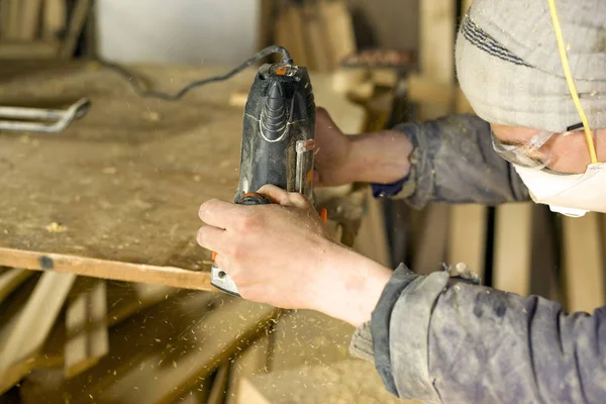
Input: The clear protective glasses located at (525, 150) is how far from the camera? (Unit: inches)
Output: 38.9 inches, roughly.
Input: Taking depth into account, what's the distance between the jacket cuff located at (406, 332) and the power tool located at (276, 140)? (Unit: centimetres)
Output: About 23.8 centimetres, straight-line.
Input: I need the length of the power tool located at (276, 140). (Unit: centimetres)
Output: Around 23.9 centimetres, longest side.
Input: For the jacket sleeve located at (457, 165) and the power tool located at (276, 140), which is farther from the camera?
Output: The jacket sleeve is further away.
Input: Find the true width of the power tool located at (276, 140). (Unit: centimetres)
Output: My estimate is 7.1 centimetres.
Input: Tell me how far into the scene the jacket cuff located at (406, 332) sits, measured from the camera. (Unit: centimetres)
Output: It's roughly 87.7 centimetres from the lens.
